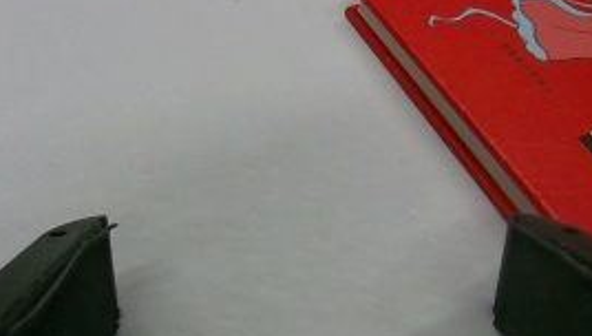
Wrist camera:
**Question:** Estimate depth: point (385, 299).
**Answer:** Roughly 10.1cm.

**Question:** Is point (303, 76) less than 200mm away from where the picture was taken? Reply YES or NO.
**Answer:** YES

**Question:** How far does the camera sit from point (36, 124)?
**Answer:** I'd say 12.4cm.

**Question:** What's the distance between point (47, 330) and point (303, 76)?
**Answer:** Estimated: 9.7cm.

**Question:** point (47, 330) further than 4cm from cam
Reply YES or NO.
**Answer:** YES

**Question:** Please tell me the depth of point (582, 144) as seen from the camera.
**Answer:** 11.3cm, roughly.

